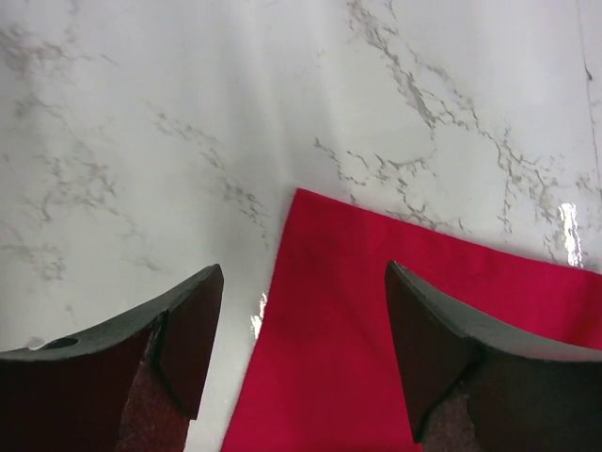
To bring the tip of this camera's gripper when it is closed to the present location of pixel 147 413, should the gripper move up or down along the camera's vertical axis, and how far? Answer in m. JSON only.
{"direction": "down", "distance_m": 0.023}

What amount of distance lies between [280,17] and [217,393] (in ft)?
0.614

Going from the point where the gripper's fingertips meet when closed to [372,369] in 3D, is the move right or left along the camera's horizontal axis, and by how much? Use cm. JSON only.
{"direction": "right", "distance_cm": 3.5}

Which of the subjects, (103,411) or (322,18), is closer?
(103,411)

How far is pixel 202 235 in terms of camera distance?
18.2 centimetres

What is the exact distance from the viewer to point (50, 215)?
18.3cm

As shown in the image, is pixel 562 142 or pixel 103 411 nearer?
pixel 103 411

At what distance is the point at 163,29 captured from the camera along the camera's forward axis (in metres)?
0.173

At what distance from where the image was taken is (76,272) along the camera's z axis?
0.185 meters

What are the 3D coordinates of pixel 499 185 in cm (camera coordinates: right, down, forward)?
(9.2, -2.0, 17.5)

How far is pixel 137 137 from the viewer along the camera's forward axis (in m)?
0.178

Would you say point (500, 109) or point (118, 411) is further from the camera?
point (500, 109)

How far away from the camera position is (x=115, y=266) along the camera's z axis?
0.605 feet

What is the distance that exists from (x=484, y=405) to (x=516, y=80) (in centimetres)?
15.8

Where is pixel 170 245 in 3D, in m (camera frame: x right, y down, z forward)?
(-0.067, 0.009, 0.183)

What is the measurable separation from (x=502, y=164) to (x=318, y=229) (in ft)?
0.305

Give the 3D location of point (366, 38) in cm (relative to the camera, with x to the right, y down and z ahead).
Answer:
(2.8, -8.8, 17.1)

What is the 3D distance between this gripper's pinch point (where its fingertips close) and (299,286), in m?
0.035

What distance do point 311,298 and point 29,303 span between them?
14.5 cm

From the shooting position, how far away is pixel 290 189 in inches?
7.02

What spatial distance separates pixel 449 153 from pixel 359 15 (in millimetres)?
77

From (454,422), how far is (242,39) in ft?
0.565

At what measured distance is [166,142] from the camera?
178mm

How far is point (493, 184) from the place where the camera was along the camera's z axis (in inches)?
6.90

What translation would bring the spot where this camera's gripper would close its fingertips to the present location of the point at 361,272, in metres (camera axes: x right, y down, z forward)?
(0.029, 0.003, 0.031)
